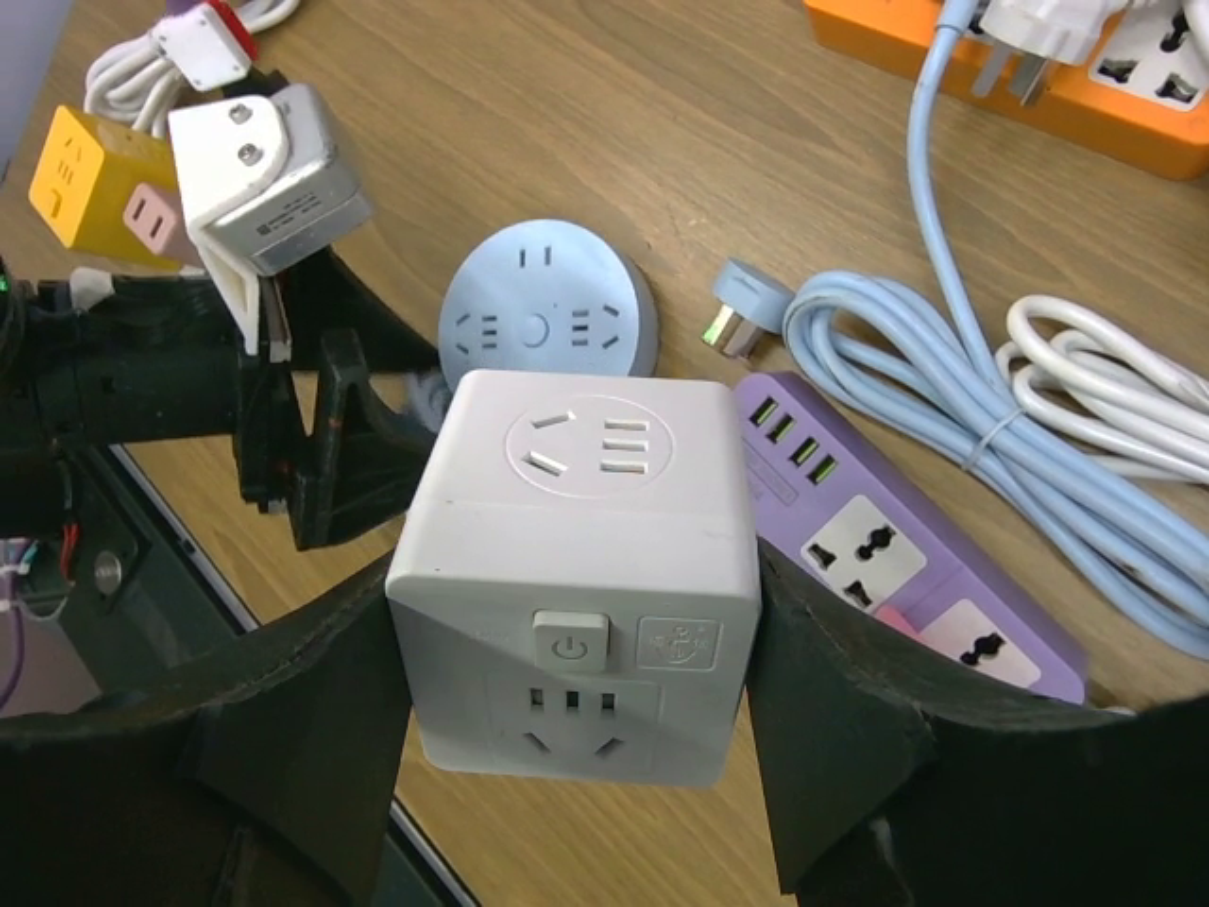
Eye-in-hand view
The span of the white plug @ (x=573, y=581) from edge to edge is 57 millimeters.
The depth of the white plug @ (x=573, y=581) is 113 millimeters.
